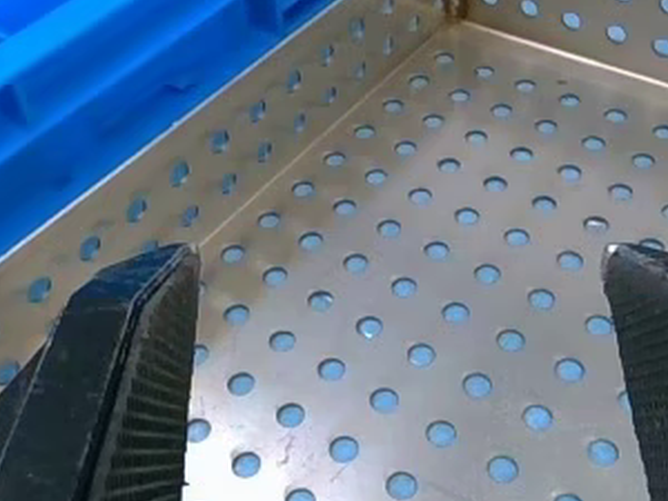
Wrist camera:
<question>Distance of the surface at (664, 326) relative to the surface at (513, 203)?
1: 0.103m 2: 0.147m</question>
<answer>2</answer>
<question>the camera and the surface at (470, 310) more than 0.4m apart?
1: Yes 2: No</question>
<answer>2</answer>
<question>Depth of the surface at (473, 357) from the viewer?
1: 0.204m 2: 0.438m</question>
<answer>1</answer>
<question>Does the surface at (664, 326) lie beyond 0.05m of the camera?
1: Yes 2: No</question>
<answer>1</answer>
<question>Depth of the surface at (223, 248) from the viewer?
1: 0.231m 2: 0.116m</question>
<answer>1</answer>
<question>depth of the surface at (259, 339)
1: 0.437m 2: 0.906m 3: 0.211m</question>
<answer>3</answer>
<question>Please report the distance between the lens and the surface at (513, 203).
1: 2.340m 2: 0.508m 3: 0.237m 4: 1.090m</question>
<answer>3</answer>
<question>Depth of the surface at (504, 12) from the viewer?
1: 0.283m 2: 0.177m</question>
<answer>1</answer>
